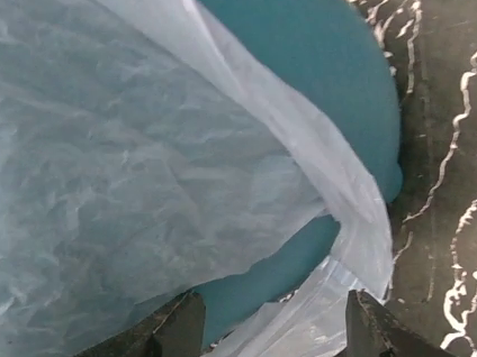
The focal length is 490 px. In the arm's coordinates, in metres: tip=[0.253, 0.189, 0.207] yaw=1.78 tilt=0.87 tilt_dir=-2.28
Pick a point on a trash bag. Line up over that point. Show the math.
Trash bag: pixel (108, 163)
Spot straight below the gripper: (459, 215)
Gap right in the picture ≈ -0.018 m
Gap up in the picture ≈ 0.043 m
Picture right, in the arm's axes = (cos(yaw), sin(yaw)) = (cos(1.78), sin(1.78)) = (-0.208, 0.978)
Picture up, in the arm's axes = (-sin(yaw), cos(yaw)) = (-0.978, -0.208)
Move = gap right * picture right + gap up * picture up = -0.018 * (-0.208, 0.978) + 0.043 * (-0.978, -0.208) = (-0.038, -0.027) m
Target = tip + move = (0.253, 0.189) + (-0.038, -0.027) = (0.215, 0.162) m
Distance to move = sqrt((-0.038)^2 + (-0.027)^2) = 0.047 m
Already lined up (within 0.02 m)? 0.047 >= 0.02, so no
